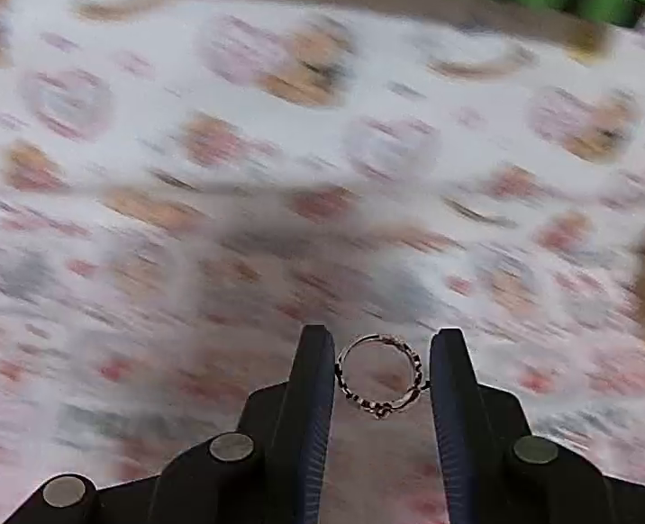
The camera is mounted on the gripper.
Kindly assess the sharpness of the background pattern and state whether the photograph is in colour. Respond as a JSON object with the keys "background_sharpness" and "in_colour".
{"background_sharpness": "blurry", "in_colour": true}
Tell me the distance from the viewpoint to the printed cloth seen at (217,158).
~0.221 m.
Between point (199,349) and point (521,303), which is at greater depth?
Point (521,303).
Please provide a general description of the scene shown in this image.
A small ring is positioned between the two dark jaws of a gripper, which enter from the bottom of the image. Behind it lies a pale fabric printed with hearts and other small, colourful motifs. Part of a green object is visible at the upper right edge.
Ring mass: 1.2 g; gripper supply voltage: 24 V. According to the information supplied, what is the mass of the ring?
The stated mass of the ring is 1.2 g.
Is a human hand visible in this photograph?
No, none is visible.
